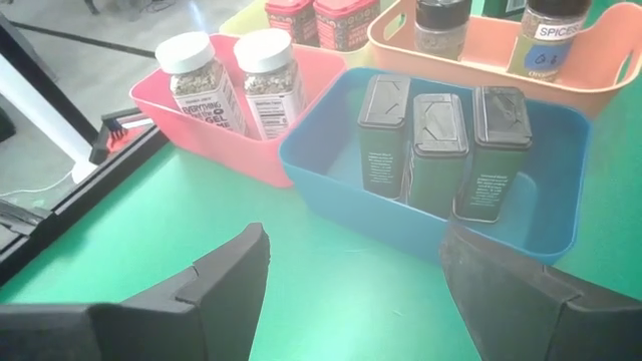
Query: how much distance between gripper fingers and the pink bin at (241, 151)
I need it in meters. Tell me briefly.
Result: Right now, the pink bin at (241, 151) is 0.190 m from the gripper tips.
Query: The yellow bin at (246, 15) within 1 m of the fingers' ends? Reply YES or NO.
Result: YES
